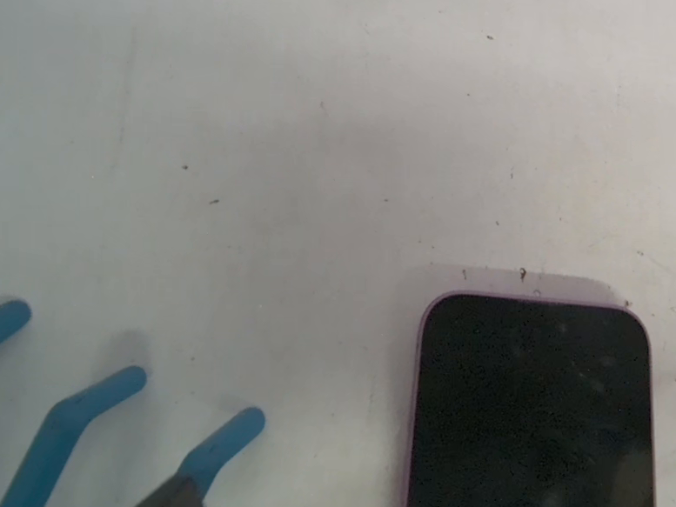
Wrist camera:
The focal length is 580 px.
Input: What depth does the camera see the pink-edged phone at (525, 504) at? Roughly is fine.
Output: about 0.16 meters
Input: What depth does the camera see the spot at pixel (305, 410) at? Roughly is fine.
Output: about 0.18 meters
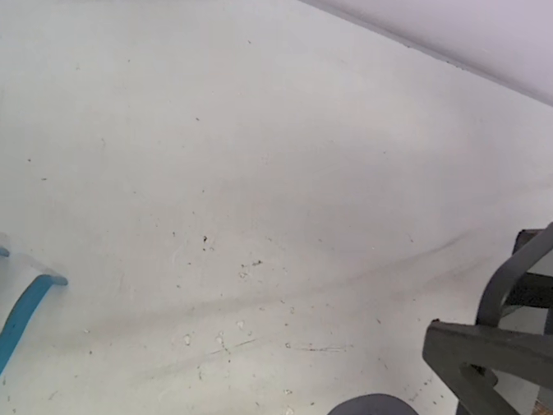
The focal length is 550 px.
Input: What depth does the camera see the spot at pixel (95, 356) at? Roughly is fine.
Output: about 0.28 meters
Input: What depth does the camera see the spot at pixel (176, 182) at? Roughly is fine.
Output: about 0.35 meters
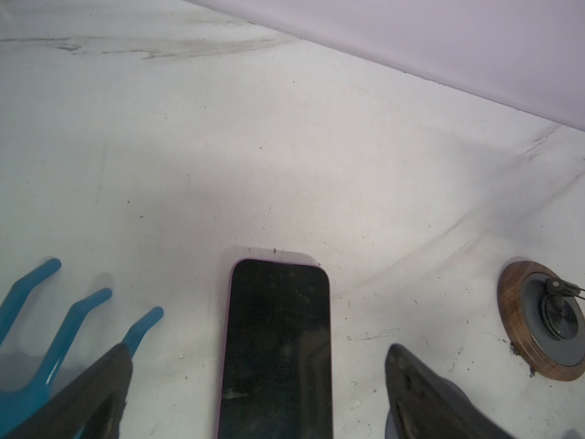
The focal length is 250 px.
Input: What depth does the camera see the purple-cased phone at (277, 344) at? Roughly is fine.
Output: about 0.16 meters
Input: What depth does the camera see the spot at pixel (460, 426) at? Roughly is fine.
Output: about 0.07 meters
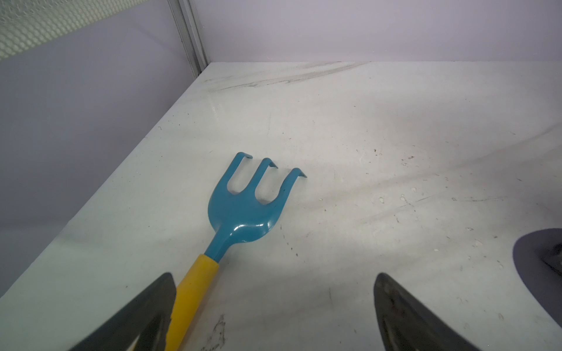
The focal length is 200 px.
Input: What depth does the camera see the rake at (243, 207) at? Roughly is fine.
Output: about 0.16 meters
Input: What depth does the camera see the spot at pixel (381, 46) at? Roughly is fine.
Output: about 0.36 meters
